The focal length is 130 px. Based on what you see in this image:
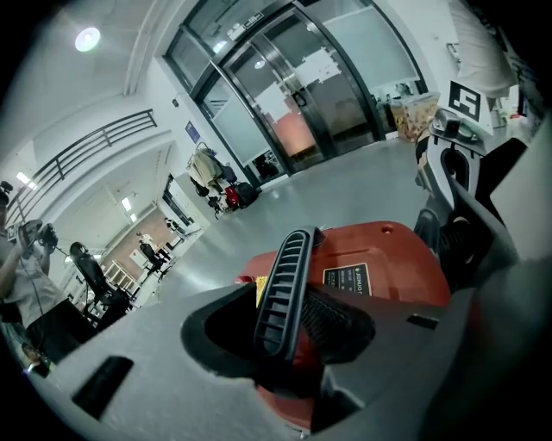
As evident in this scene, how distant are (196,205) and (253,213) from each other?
7.673 ft

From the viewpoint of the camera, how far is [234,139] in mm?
2475

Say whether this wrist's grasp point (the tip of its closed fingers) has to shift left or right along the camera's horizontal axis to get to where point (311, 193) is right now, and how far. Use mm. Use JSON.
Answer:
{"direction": "right", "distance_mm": 387}

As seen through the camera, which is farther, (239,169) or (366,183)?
(239,169)

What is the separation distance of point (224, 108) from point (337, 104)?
211.1 centimetres

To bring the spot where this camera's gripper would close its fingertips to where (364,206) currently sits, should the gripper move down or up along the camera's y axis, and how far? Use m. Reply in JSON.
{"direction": "up", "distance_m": 0.144}

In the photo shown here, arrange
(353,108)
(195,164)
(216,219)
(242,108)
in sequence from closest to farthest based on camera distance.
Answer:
(353,108), (242,108), (195,164), (216,219)

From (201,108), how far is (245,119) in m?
1.192

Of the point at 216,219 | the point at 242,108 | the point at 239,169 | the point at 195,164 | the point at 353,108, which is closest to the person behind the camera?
the point at 353,108

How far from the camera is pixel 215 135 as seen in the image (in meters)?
2.385

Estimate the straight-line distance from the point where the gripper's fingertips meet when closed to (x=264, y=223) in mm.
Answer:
1341

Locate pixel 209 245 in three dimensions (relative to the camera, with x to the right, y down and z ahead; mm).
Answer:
(-1082, 427, 1944)

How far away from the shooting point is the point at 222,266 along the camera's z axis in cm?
117.5

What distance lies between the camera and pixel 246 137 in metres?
2.352

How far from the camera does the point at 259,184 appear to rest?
303.9 cm

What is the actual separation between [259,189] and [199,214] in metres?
2.002

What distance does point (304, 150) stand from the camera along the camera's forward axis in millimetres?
2122

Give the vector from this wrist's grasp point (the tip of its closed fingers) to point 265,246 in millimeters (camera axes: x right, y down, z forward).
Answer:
(-99, 172, 949)

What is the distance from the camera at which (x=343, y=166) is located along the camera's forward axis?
1.507 meters

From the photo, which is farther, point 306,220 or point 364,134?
point 364,134

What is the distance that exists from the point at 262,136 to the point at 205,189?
6.250 ft

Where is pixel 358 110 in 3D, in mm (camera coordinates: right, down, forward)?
(1203, -1602, 1379)

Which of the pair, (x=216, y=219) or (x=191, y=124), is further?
(x=216, y=219)

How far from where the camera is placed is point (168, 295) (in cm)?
131.1

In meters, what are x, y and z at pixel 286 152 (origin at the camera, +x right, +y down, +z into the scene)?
(0.198, -1.254, 2.275)

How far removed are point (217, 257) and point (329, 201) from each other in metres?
1.331

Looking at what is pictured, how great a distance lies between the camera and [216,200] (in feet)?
9.811
